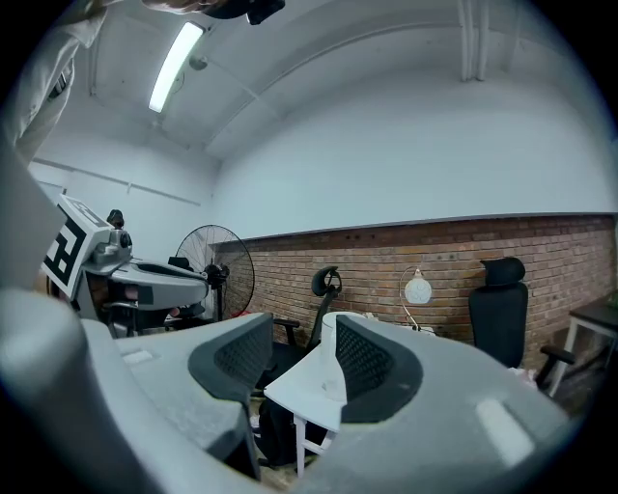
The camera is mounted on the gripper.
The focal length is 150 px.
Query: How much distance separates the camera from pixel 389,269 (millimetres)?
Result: About 900 mm from the camera.
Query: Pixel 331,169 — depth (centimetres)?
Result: It's about 109.0 cm away.
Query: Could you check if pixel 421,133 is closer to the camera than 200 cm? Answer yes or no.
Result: Yes
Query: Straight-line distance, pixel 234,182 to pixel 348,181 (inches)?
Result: About 69.2 in, straight-line.
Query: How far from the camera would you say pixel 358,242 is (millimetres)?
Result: Depth: 1043 mm.
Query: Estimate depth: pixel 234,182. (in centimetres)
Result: Pixel 234,182 sits about 196.3 cm away.
